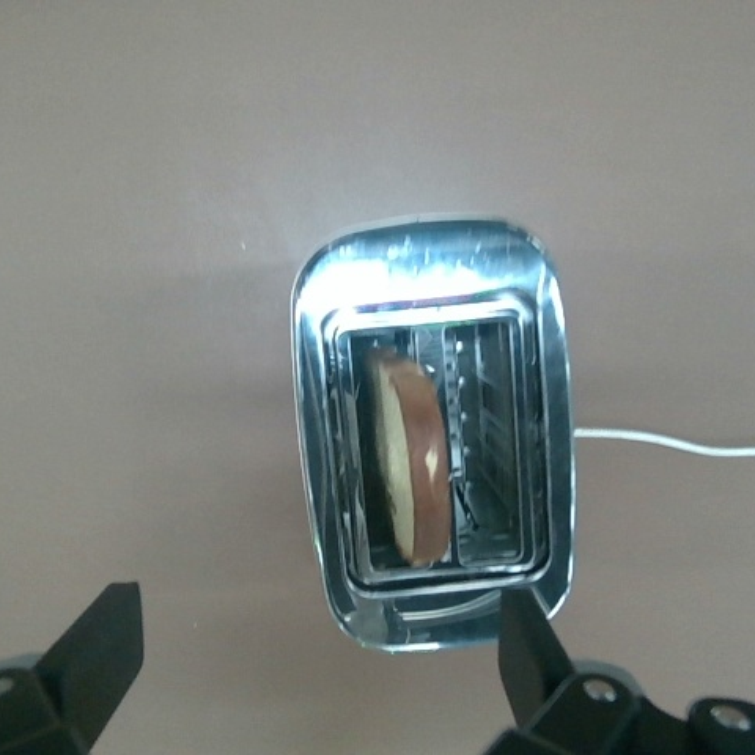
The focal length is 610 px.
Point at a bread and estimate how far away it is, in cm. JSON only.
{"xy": [414, 460], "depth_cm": 29.2}
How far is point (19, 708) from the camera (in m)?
0.100
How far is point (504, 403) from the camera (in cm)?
36.8
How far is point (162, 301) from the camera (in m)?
0.513
